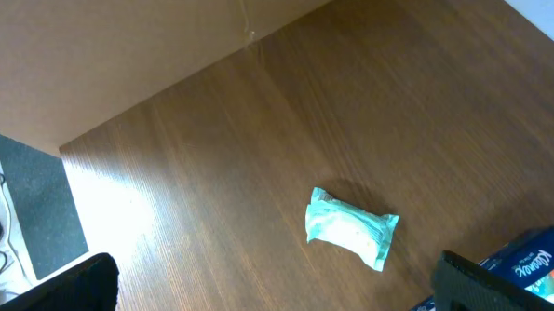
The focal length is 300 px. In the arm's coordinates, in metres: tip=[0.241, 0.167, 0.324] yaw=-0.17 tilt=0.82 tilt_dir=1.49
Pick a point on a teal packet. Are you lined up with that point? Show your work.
Teal packet: at (343, 225)
Spot straight below the gripper: (309, 274)
Error right in the picture ≈ 0.046 m
Error up in the picture ≈ 0.060 m
Picture right, in the arm's axes = (cos(yaw), sin(yaw)) = (cos(-0.17), sin(-0.17)) = (0.986, -0.169)
Picture up, in the arm's axes = (-sin(yaw), cos(yaw)) = (0.169, 0.986)
Move = error right × picture right + error up × picture up = 0.046 × (0.986, -0.169) + 0.060 × (0.169, 0.986) = (0.055, 0.051) m
New position = tip + move = (0.241, 0.167) + (0.055, 0.051) = (0.296, 0.218) m
Distance to move = √(0.055² + 0.051²) = 0.075 m
Lined up (within 0.02 m)? 0.075 ≥ 0.02, so no
